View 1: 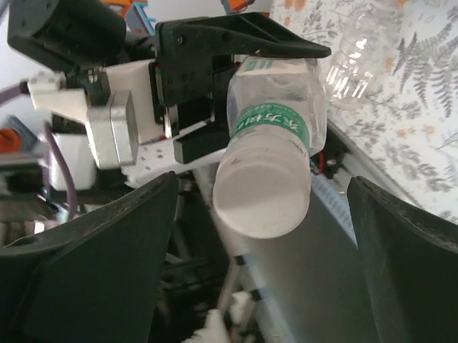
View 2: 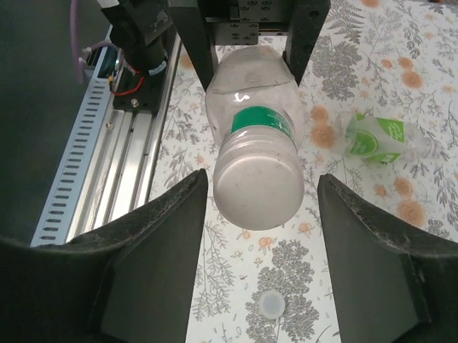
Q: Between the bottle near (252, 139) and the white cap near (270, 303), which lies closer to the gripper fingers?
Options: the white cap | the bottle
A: the bottle
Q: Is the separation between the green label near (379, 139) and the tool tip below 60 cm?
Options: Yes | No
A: Yes
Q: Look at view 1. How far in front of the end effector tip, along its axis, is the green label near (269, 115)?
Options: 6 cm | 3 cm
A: 3 cm
